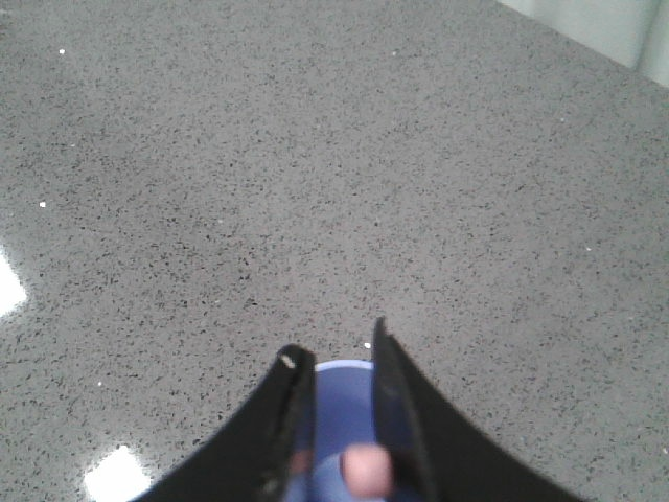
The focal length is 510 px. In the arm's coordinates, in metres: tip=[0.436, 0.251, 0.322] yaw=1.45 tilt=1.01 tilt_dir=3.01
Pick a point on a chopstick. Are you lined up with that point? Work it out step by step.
Chopstick: pixel (366, 471)
Going straight down, the gripper lands: below the image
Error right in the image ~ 0.004 m
Error up in the image ~ -0.019 m, after correcting for the viewing angle (in raw pixels, the point is above the landing spot)
Image right, in the arm's axes = (cos(yaw), sin(yaw)) = (cos(1.45), sin(1.45)) = (0.121, 0.993)
Image up, in the arm's axes = (-sin(yaw), cos(yaw)) = (-0.993, 0.121)
Move = error right * image right + error up * image up = 0.004 * (0.121, 0.993) + (-0.019) * (-0.993, 0.121) = (0.019, 0.002) m
Target = tip + move = (0.436, 0.251) + (0.019, 0.002) = (0.455, 0.253) m
Distance to move = sqrt(0.019**2 + 0.002**2) = 0.019 m
Lined up (within 0.02 m)? 0.019 < 0.02, so yes
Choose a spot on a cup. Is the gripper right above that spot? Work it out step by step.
Cup: pixel (345, 404)
Going straight down, the gripper lands: below the image
Error right in the image ~ 0.002 m
Error up in the image ~ 0.039 m
Image right, in the arm's axes = (cos(yaw), sin(yaw)) = (cos(1.45), sin(1.45)) = (0.121, 0.993)
Image up, in the arm's axes = (-sin(yaw), cos(yaw)) = (-0.993, 0.121)
Move = error right * image right + error up * image up = 0.002 * (0.121, 0.993) + 0.039 * (-0.993, 0.121) = (-0.038, 0.007) m
Target = tip + move = (0.436, 0.251) + (-0.038, 0.007) = (0.398, 0.258) m
Distance to move = sqrt((-0.038)**2 + 0.007**2) = 0.039 m
Lined up (within 0.02 m)? 0.039 >= 0.02, so no
